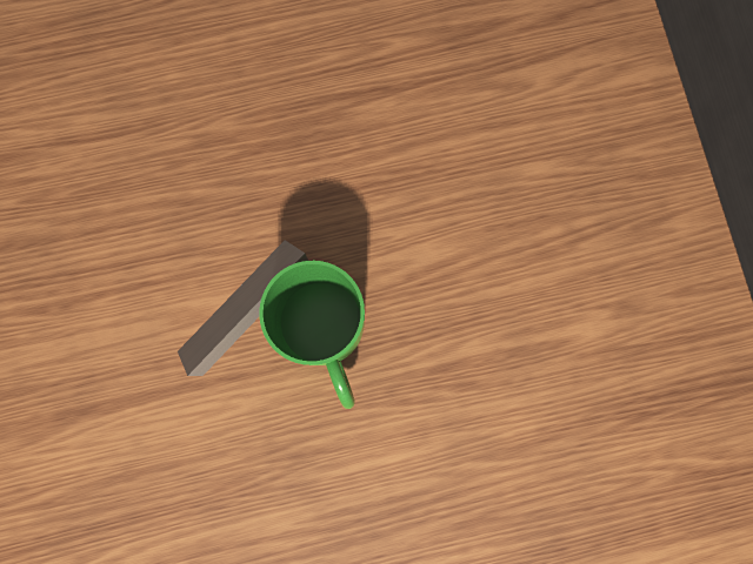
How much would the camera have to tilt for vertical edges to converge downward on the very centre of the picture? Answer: about 8 deg
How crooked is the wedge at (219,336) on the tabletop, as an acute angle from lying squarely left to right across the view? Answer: about 48 deg
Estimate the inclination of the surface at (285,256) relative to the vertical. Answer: about 34 deg
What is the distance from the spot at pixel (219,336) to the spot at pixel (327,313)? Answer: about 3.7 inches
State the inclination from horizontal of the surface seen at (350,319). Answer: about 0 deg
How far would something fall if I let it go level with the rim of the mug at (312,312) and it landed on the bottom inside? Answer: about 3.5 inches
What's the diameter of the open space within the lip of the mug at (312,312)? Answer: about 2.8 inches
